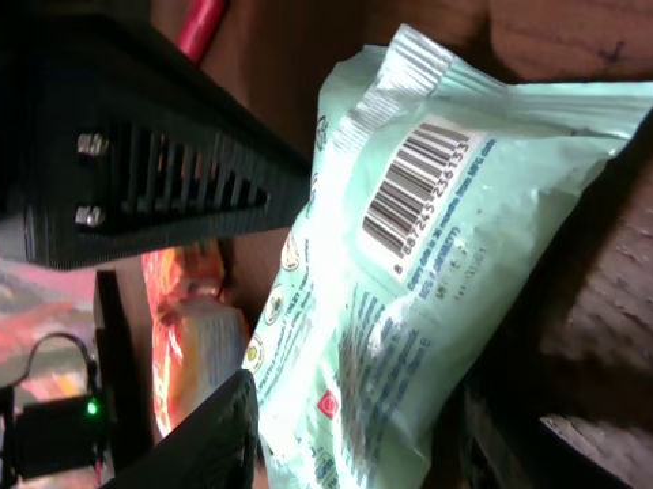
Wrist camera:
Should you shift left or right to be lined up with the barcode? -> right
Should you shift left or right to be lined up with the packet @ (459, 158)? -> right
To center the gripper's aim on the packet @ (459, 158), which vertical direction in the camera picture? -> up
